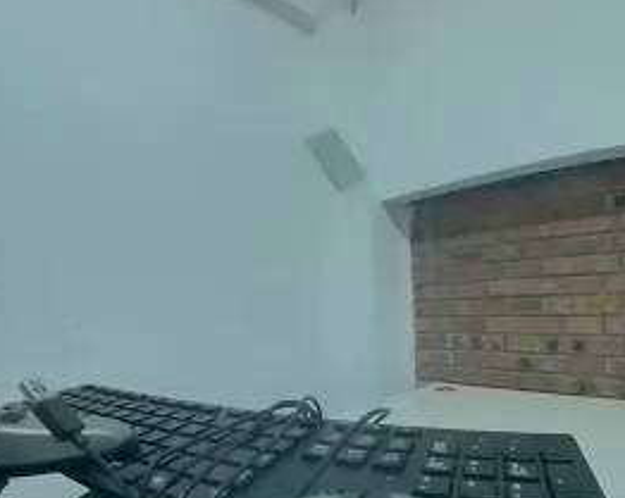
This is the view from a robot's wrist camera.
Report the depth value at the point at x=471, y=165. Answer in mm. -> 1163 millimetres from the camera.
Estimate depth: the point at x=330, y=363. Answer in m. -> Around 1.192 metres.
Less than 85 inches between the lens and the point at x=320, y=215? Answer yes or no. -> yes
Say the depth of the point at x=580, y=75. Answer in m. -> Around 0.914 metres.
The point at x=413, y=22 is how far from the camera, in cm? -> The depth is 147.4 centimetres.
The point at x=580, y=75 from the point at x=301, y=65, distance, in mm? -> It's about 981 millimetres.
